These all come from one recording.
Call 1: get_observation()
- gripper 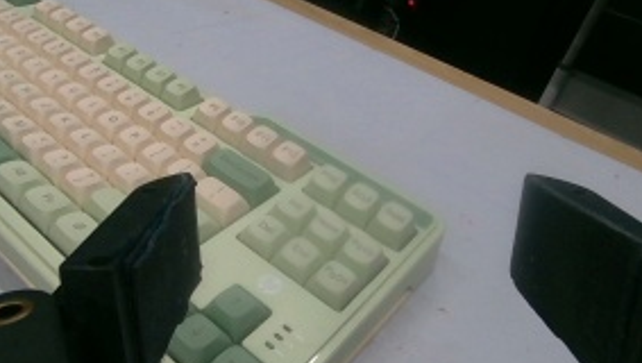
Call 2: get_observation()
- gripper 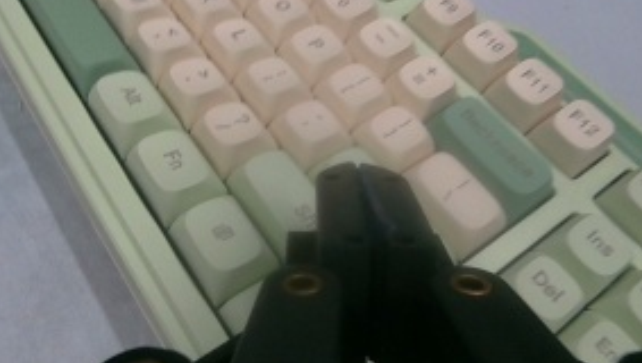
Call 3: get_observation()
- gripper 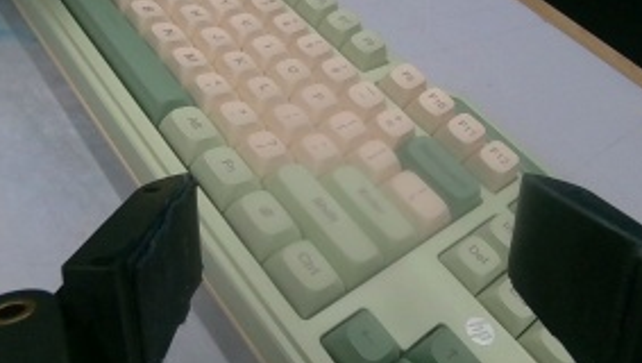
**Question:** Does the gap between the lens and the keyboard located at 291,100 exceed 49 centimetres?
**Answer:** no

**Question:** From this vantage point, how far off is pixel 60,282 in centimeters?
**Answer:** 15.9

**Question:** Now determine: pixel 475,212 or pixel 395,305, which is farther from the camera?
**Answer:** pixel 475,212

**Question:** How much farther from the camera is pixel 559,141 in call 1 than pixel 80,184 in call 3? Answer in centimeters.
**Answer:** 23.3

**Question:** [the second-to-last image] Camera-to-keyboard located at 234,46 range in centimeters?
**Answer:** 14.4

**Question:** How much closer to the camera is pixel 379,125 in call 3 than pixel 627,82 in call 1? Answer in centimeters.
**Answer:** 126.3

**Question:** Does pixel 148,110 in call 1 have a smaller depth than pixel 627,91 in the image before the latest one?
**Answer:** no

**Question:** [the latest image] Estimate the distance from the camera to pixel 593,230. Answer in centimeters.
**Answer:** 7.9

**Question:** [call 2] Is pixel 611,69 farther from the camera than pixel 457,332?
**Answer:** yes

